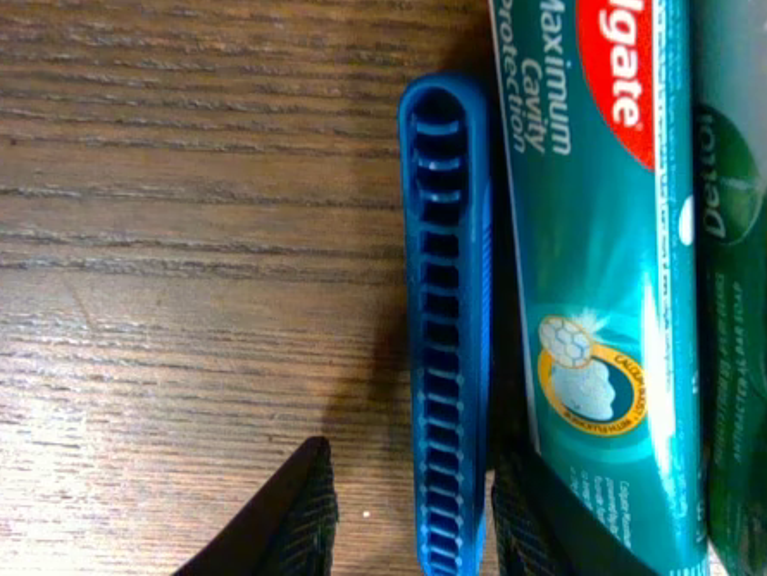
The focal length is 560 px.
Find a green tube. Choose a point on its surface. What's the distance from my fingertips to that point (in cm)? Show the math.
Where the fingertips would meet: pixel (412, 465), depth ≈ 9.5 cm
Green tube: pixel (586, 12), depth ≈ 5.5 cm
Ahead = object depth - fingertip depth = 5.5 - 9.5 = -4.0 cm
Right of the fingertips ≈ 1.8 cm
Down from the fingertips ≈ -5.9 cm
Total distance = √(ahead² + right² + down²) = √((-4.0)² + 1.8² + (-5.9)²) = 7.4 cm
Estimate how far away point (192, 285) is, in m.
0.087
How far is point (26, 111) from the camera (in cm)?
7.7
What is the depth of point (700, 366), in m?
0.073
